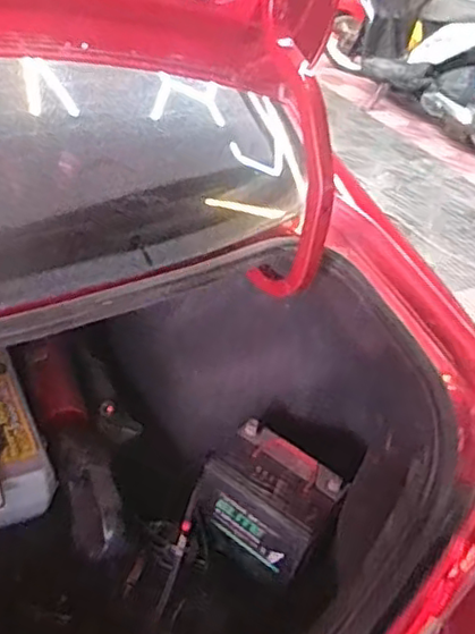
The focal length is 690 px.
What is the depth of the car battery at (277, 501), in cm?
109.0
